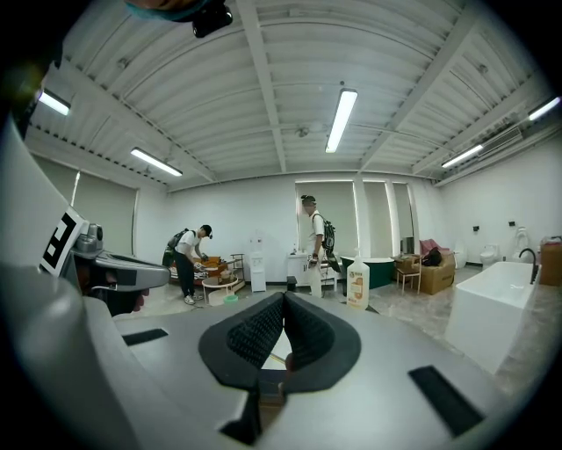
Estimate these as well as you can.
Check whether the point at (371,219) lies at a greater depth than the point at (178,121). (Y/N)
Y
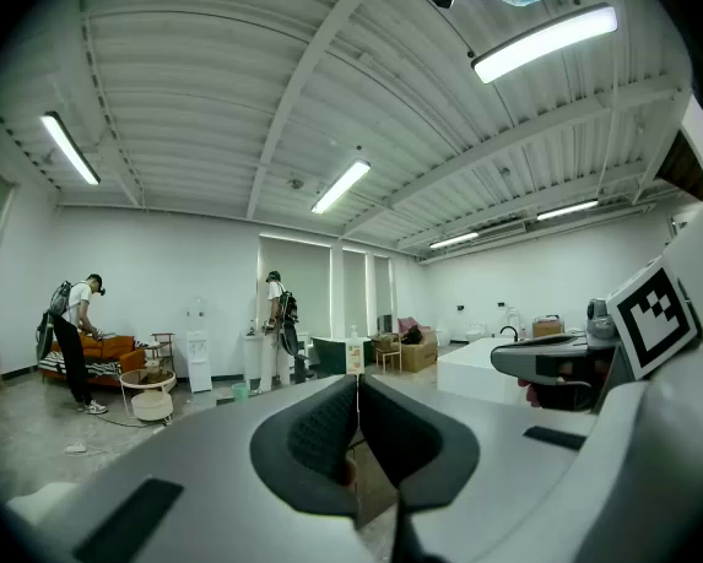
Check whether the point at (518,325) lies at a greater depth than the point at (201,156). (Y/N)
Y
